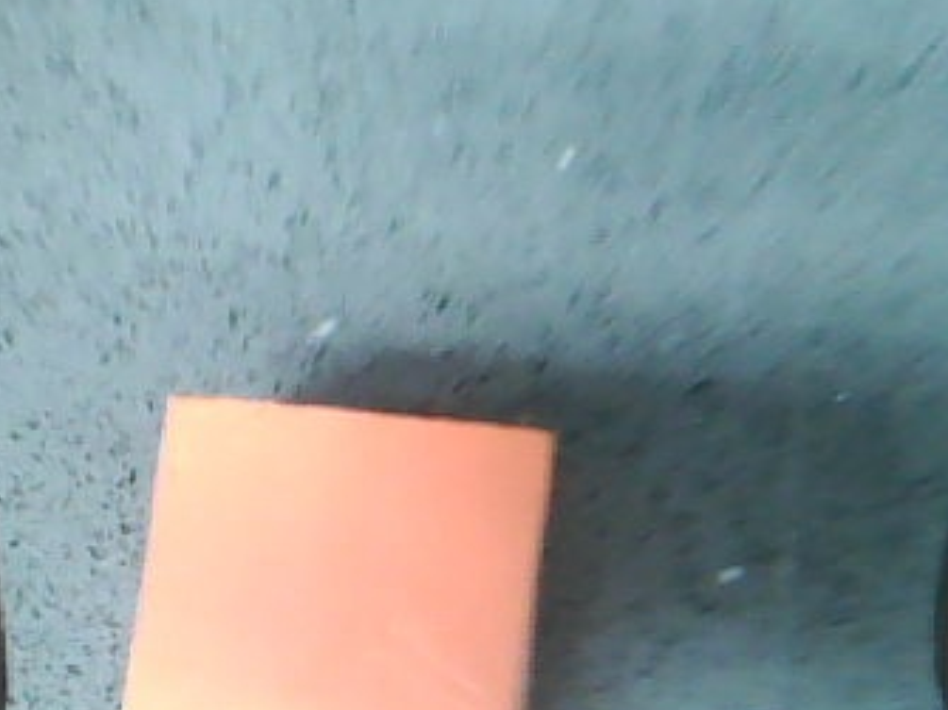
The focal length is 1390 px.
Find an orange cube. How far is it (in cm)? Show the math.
Location: (340, 572)
Edges: (139, 599), (528, 653)
Apparent size = √((528 − 139)² + (653 − 599)²) = 393 px
Physical size ≈ 5.7 cm
Depth = focal length × physical size ÷ apparent size = 1390 × 5.7 ÷ 393 = 20.2 cm
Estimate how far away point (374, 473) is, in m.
0.21
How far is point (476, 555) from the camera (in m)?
0.20
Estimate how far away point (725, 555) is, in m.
0.26
